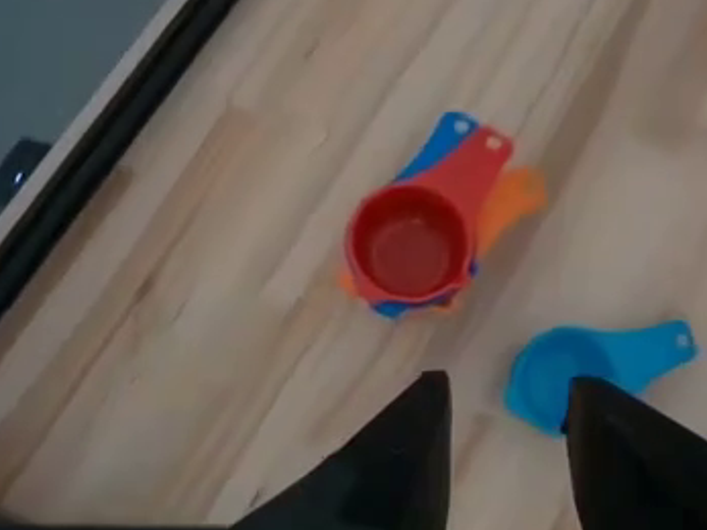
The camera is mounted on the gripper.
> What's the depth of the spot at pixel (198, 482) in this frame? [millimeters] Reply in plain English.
Relative to the camera, the spot at pixel (198, 482) sits at a depth of 441 mm.
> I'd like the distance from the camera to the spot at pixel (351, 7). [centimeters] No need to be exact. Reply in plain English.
The spot at pixel (351, 7) has a depth from the camera of 51 cm.
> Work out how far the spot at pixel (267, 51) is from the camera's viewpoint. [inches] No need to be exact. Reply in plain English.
Measured from the camera, the spot at pixel (267, 51) is 20 in away.
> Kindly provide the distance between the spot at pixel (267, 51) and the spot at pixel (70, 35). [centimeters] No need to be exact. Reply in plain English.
Between the spot at pixel (267, 51) and the spot at pixel (70, 35), the distance is 110 cm.
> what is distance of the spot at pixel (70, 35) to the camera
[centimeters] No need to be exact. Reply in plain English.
In this image, the depth of the spot at pixel (70, 35) is roughly 144 cm.
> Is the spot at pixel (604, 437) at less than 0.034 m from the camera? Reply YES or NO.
NO
